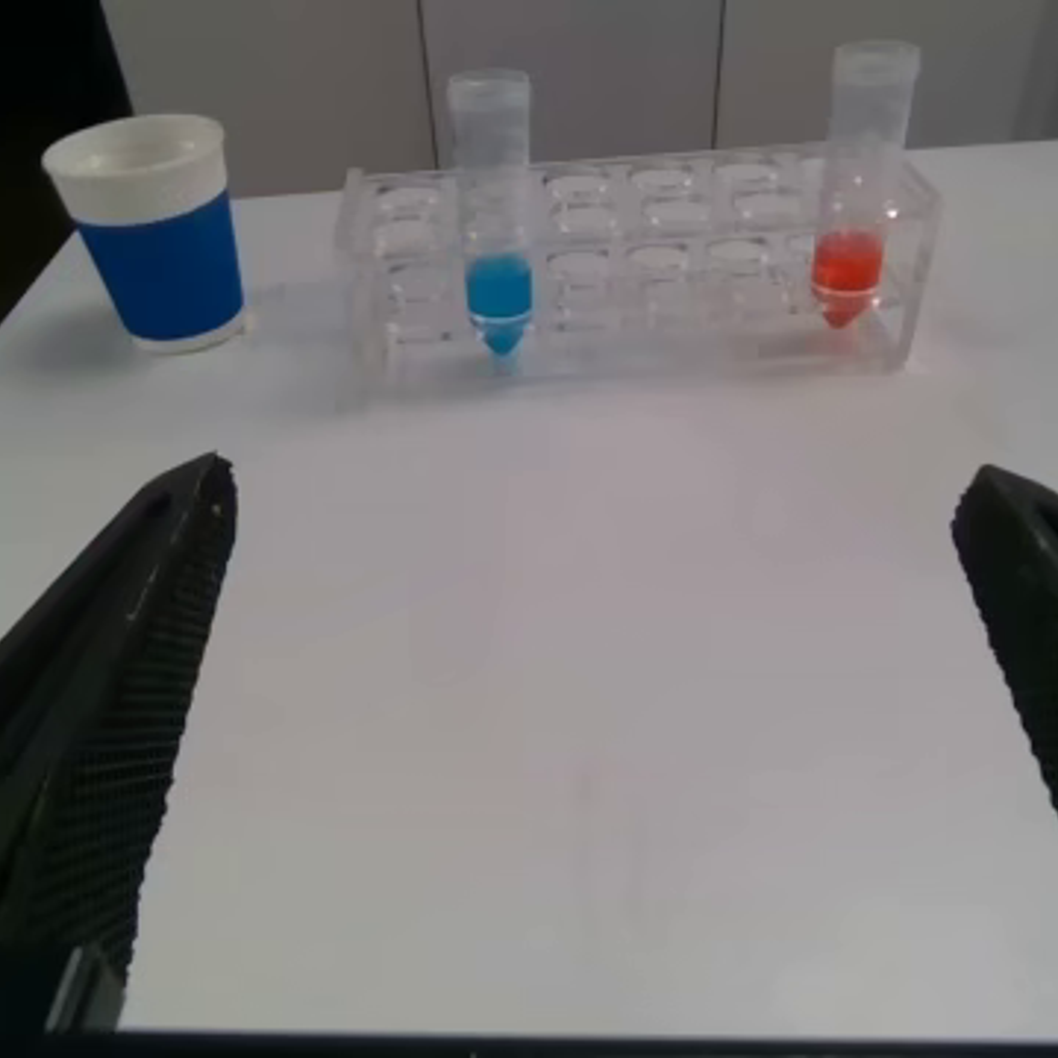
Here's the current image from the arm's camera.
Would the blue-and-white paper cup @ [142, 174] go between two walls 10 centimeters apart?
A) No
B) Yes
B
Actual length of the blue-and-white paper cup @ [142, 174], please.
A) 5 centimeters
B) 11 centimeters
B
